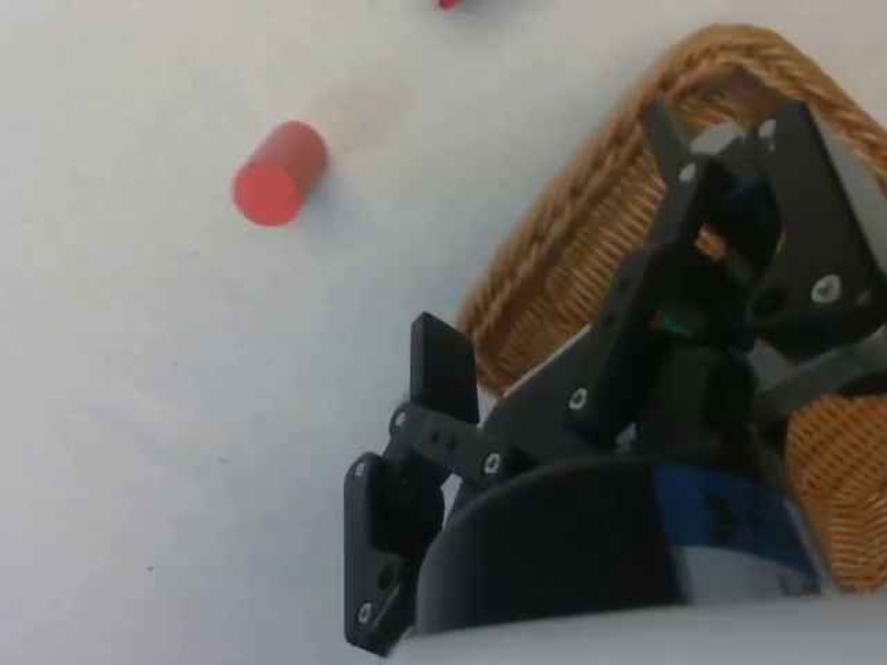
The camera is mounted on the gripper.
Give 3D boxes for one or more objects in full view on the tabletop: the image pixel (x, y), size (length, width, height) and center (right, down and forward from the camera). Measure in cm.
small red object: [276, 182]; [3.1, 2.8, 5.7]; [-7.1, -7.4, 37.9] cm

